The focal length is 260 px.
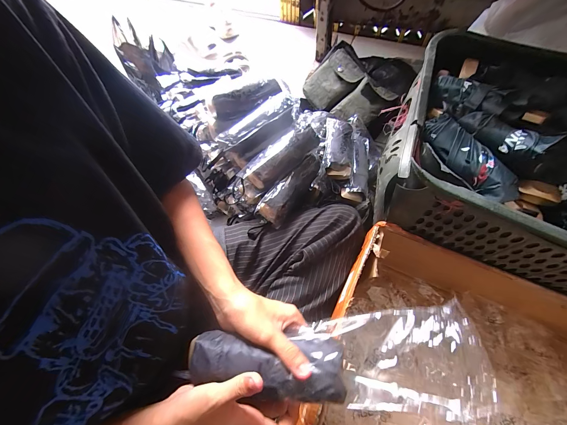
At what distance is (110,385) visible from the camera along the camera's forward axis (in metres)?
0.250

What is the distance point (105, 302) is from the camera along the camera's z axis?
9.69 inches

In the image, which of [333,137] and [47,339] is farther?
[333,137]

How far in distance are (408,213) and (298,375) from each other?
321 mm

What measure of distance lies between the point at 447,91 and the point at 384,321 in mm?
391

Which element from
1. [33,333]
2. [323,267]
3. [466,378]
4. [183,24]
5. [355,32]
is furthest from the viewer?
[183,24]

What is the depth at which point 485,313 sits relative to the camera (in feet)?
1.728

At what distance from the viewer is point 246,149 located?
0.566 m

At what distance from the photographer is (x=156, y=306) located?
0.293m

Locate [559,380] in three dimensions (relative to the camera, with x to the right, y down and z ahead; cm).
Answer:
(50.9, 31.1, 47.3)

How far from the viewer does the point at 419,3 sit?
748mm

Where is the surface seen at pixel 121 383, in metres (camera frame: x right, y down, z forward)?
(-0.166, 0.176, 0.263)

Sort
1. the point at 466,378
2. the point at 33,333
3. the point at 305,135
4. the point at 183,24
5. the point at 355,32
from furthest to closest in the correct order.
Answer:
1. the point at 183,24
2. the point at 355,32
3. the point at 305,135
4. the point at 466,378
5. the point at 33,333

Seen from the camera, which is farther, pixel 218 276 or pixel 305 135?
pixel 305 135

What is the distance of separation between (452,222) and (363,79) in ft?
1.602

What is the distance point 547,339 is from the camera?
1.651ft

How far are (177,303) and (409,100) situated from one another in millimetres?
508

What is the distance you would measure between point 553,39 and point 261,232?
0.747 m

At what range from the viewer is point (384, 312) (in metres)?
0.281

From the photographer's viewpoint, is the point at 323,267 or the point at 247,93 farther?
the point at 247,93

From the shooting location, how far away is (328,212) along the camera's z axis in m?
0.526

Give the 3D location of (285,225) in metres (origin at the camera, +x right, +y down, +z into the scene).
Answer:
(0.005, 0.026, 0.519)

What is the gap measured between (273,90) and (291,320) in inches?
18.31
